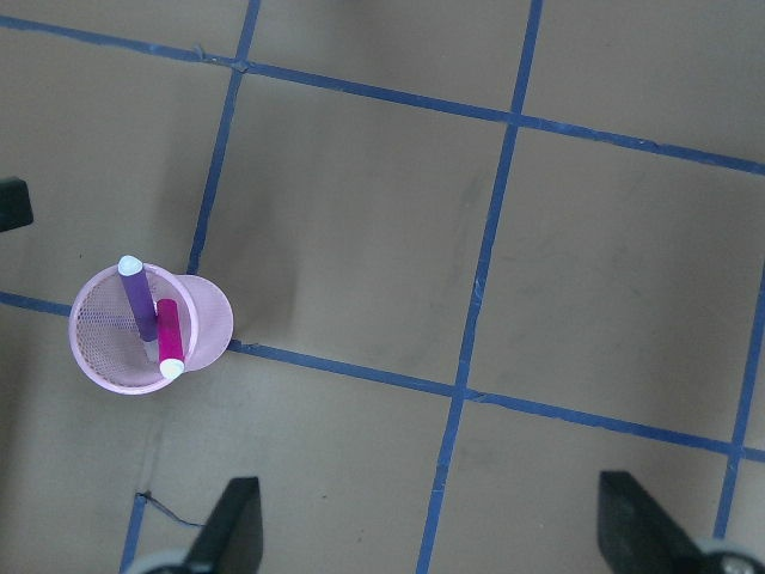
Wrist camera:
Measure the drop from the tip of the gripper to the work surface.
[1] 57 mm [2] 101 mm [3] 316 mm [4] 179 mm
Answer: [3]
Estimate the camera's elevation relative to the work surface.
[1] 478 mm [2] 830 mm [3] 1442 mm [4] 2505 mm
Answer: [1]
